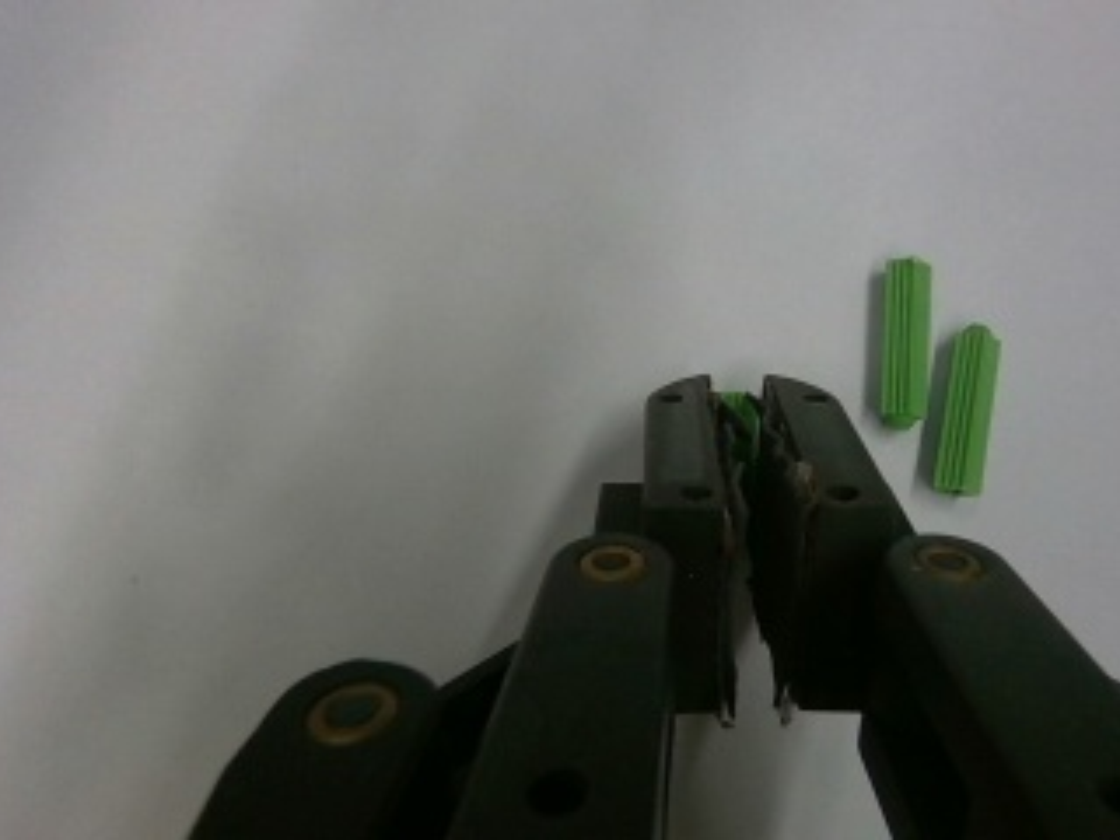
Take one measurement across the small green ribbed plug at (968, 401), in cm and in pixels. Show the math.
True span ≈ 2.5 cm
Endpoints: (956, 490), (980, 327)
Apparent span = √((980 − 956)² + (490 − 327)²) = 165 px
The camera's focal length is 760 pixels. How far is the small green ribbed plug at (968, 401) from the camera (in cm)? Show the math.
Depth = focal length × true span / apparent span = 760 × 2.5 / 165 = 11.5 cm
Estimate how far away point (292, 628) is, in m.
0.11
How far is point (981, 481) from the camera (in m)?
0.11
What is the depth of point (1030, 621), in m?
0.07
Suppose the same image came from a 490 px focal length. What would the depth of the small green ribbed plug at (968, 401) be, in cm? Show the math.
Depth = focal length × true span / apparent span = 490 × 2.5 / 165 = 7.4 cm
